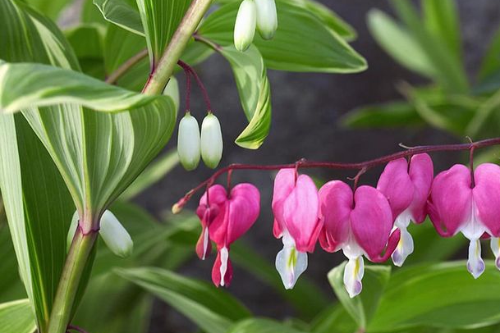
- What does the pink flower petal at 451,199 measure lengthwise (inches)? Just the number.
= 0.9
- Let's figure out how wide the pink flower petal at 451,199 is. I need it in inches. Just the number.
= 0.5
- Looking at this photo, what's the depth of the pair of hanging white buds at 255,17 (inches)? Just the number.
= 15.7
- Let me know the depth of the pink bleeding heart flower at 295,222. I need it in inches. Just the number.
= 16.0
